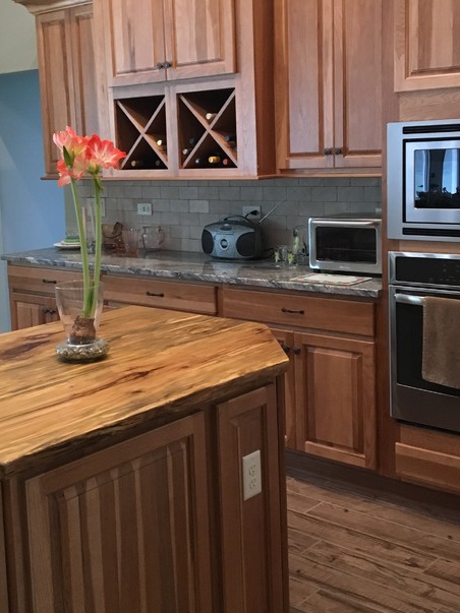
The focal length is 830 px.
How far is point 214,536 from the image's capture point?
224cm

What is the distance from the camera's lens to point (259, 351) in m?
2.41

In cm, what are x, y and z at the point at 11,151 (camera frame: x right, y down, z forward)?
(-159, -113, 595)

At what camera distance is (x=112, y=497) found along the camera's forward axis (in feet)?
6.37

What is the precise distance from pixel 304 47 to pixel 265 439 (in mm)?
2107

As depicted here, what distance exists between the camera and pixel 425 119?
3235 mm

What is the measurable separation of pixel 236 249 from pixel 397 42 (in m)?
1.44

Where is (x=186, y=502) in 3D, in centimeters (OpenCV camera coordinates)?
(-11, 50, 215)

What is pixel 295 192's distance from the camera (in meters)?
4.30

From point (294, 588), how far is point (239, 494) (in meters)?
0.88

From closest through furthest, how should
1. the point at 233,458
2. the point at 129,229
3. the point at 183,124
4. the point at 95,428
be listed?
1. the point at 95,428
2. the point at 233,458
3. the point at 183,124
4. the point at 129,229

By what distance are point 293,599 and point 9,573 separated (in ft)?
4.66

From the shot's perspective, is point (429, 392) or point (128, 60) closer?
point (429, 392)

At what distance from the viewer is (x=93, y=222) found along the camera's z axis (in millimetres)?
5248

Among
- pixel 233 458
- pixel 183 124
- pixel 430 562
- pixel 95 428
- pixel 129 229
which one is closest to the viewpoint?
pixel 95 428

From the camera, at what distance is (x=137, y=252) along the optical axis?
4.88 meters

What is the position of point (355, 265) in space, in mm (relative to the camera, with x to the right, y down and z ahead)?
(555, -182, 3730)

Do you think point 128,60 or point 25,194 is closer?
point 128,60

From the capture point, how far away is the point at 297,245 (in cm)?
422

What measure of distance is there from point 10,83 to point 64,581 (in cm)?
478

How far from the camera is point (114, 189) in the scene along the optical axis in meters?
5.19

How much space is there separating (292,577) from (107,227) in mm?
2687

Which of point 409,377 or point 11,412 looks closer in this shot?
point 11,412
